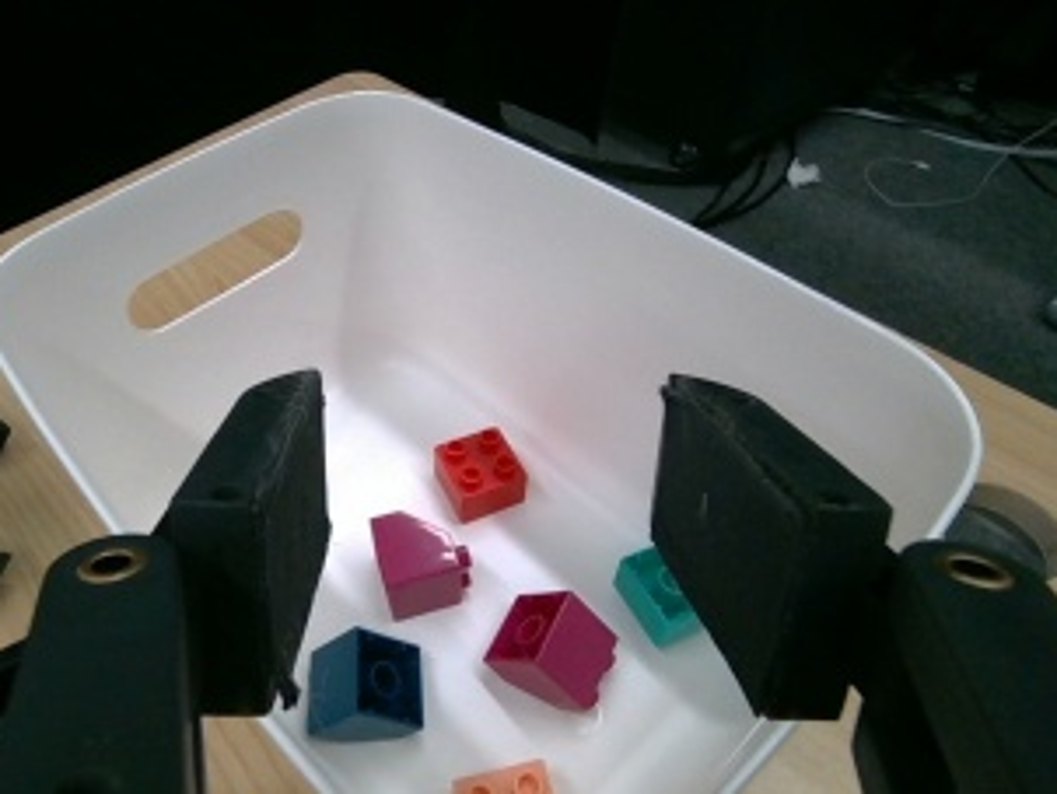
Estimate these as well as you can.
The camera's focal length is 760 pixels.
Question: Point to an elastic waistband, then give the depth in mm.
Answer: I can't find the elastic waistband in this picture.

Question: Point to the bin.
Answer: 530,236

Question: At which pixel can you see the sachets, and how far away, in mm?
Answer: I can't tell, because I don't see any sachets.

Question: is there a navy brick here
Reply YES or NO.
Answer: YES.

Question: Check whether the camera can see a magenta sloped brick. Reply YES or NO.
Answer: YES.

